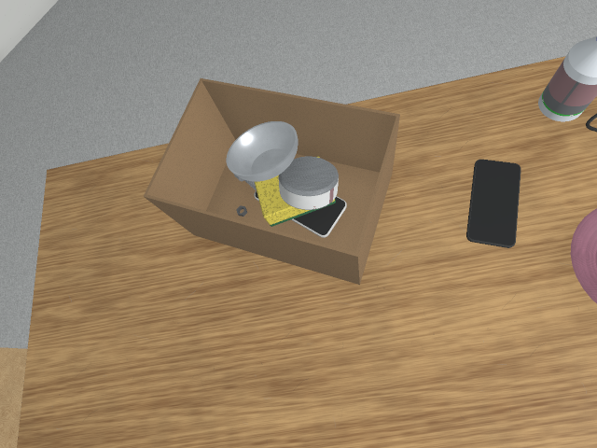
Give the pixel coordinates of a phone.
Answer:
[494, 203]

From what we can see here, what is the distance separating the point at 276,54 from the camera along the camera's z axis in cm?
189.1

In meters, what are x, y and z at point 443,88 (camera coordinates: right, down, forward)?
(0.263, -0.246, 0.707)

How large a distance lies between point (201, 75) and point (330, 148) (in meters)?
1.513

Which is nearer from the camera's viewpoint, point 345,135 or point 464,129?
point 345,135

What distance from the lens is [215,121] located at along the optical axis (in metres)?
0.651

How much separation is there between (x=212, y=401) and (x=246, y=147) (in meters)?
0.387

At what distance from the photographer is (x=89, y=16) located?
2.206 m

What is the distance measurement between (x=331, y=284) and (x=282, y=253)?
10.0 centimetres

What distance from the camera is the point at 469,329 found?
1.851 ft

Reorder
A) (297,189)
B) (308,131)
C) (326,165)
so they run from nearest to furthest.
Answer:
1. (297,189)
2. (326,165)
3. (308,131)

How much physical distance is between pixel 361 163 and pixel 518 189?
24.9cm

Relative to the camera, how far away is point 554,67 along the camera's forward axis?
0.685m

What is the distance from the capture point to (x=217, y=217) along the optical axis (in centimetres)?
50.0

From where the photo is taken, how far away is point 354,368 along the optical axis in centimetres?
57.1

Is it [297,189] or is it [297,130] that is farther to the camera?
[297,130]

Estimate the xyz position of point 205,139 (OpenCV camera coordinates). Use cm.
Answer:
(-15.1, -13.8, 63.5)

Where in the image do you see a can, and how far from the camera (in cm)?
(309,183), 53.4 cm

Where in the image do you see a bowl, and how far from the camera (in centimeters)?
(263,151), 58.7 centimeters

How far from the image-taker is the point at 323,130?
0.600 meters
